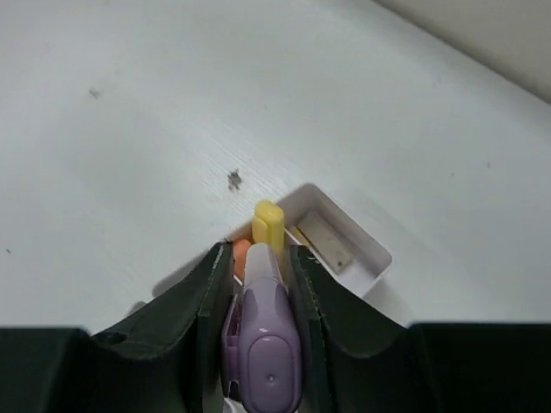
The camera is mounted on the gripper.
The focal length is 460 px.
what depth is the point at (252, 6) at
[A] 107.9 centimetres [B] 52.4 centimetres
B

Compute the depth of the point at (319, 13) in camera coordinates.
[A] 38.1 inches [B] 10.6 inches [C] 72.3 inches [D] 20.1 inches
D

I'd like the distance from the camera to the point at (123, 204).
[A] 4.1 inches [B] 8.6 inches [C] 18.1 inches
C

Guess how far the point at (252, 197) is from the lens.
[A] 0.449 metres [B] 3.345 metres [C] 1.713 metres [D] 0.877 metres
A

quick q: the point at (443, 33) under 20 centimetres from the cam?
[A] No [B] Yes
A

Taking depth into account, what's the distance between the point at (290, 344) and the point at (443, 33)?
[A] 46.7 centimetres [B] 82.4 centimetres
A

